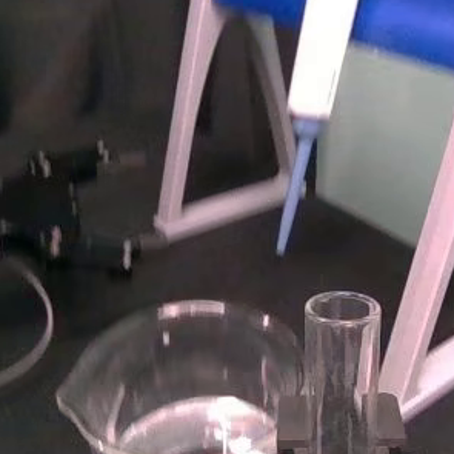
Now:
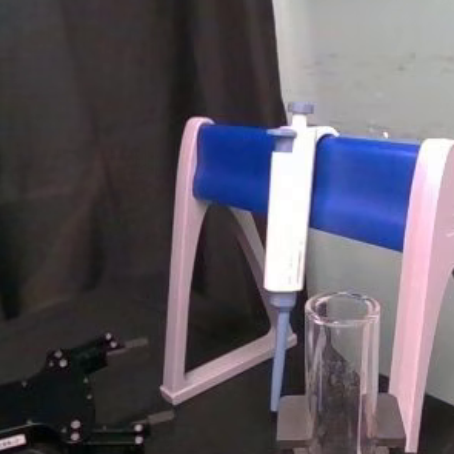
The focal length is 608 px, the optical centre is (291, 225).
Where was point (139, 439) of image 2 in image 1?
[127, 261]
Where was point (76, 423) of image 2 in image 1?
[56, 232]
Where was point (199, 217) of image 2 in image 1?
[215, 30]
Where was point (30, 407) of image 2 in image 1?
[4, 208]
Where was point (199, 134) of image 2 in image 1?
out of view
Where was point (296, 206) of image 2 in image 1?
[339, 11]
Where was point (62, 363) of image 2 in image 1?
[44, 166]
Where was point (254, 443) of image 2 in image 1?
[252, 286]
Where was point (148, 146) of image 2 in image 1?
out of view
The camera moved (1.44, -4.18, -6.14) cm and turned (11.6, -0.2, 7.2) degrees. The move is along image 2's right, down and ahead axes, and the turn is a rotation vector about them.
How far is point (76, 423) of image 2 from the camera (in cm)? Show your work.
In image 1: (56, 232)
Lens distortion: small
Without the rotation = (56, 232) rotated by (-11.6, 0.2, -7.2) degrees = (63, 387)
Disparity in y = 387 - 423 = -36 px
Pixels from centre = 387 - 225 = 162 px
Depth = (focal length * move down - pixels from centre * move ahead) / disparity = (608 * (-4.18) - 162 * (-6.14)) / (-36) = (-2541.44 - (-994.68)) / (-36) = -1546.76 / (-36) = 43.0 cm
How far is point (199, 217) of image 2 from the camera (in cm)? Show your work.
In image 1: (215, 30)
Lens distortion: small
Without the rotation = (215, 30) rotated by (-11.6, 0.2, -7.2) degrees = (205, 169)
Disparity in y = 169 - 217 = -48 px
Pixels from centre = 169 - 225 = -56 px
Depth = (focal length * move down - pixels from centre * move ahead) / disparity = (608 * (-4.18) - (-56) * (-6.14)) / (-48) = (-2541.44 - 343.84) / (-48) = -2885.28 / (-48) = 60.1 cm
